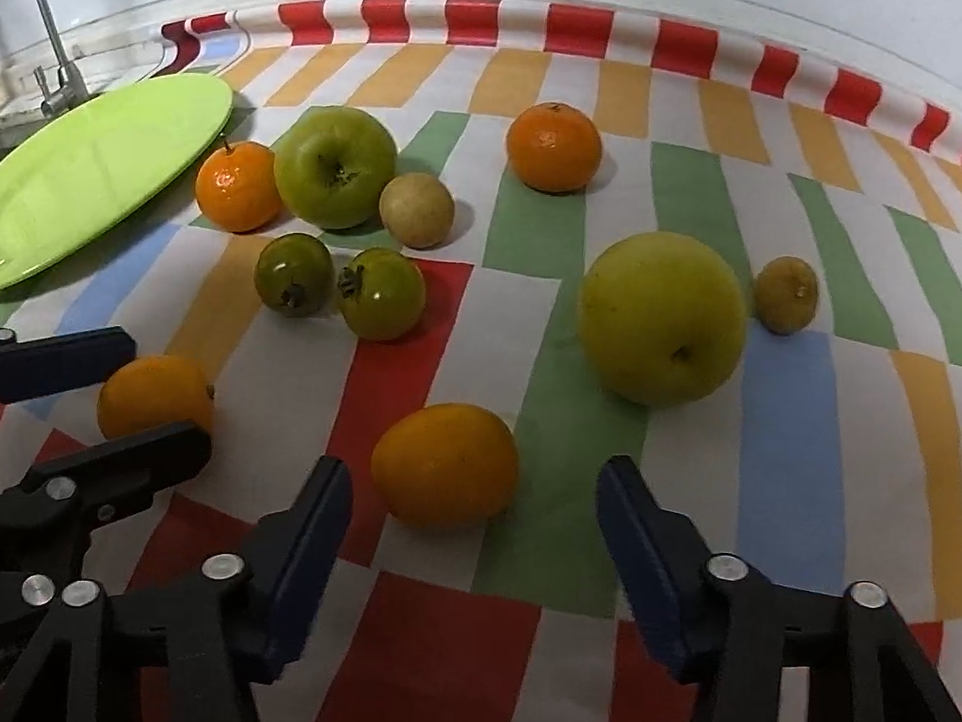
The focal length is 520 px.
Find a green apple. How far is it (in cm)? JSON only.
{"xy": [659, 299], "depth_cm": 12.3}
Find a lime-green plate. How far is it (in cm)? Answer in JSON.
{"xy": [109, 155], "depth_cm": 25.7}
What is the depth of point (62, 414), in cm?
14.6
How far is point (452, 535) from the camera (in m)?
0.126
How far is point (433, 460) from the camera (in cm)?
11.4
